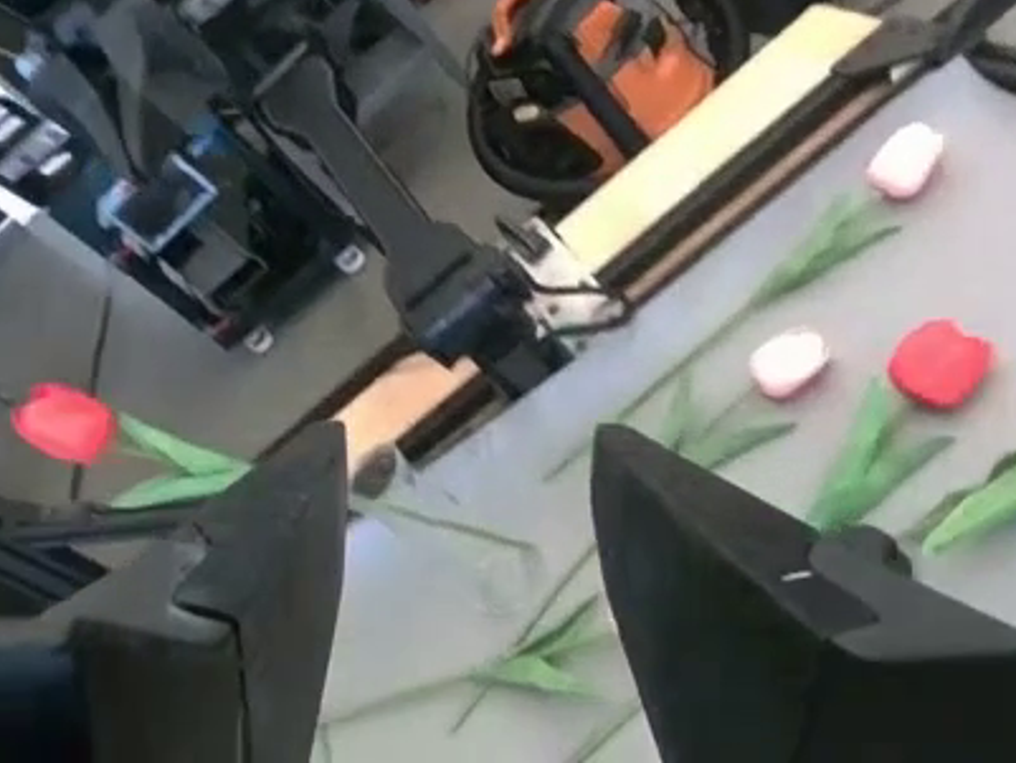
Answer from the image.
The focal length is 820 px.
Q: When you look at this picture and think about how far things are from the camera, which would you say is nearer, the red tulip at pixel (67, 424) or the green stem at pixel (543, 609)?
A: the red tulip
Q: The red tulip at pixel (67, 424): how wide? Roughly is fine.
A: 0.03m
